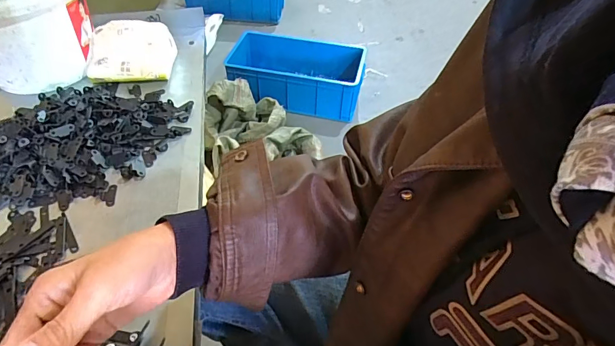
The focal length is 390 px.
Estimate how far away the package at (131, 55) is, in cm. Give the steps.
Edges: (90, 51), (177, 51)
Real span ≈ 13.2 cm
Span in the image = 177 − 90 = 87 px
Depth = focal length × real span ÷ span in the image = 390 × 13.2 ÷ 87 = 59.2 cm
